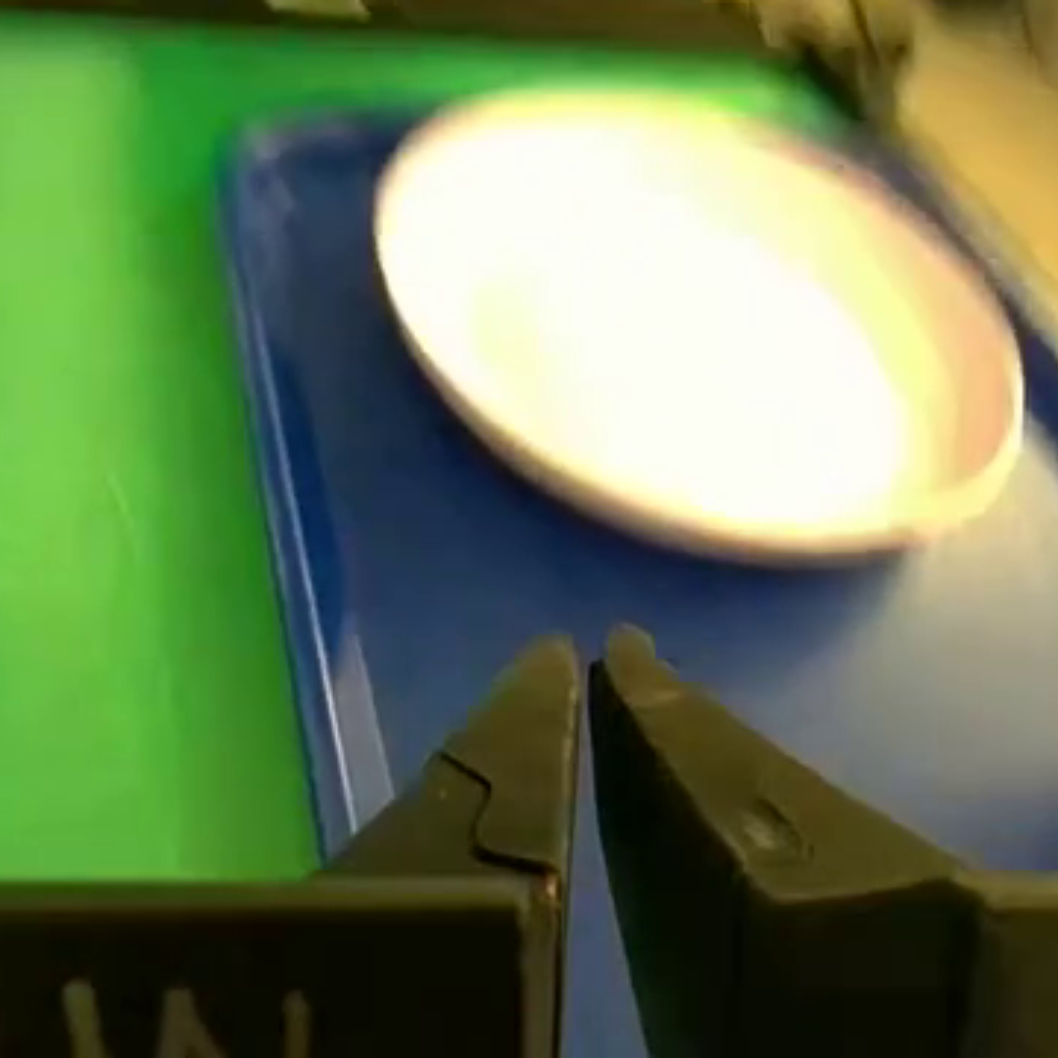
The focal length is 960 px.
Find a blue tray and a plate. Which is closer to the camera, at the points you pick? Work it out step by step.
Blue tray: pixel (988, 674), depth: about 31.1 cm
Plate: pixel (706, 333), depth: about 38.0 cm
Compare the depths: 31.1 < 38.0
Answer: blue tray
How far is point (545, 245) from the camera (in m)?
0.39
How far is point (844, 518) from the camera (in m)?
0.33
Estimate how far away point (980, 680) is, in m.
0.31
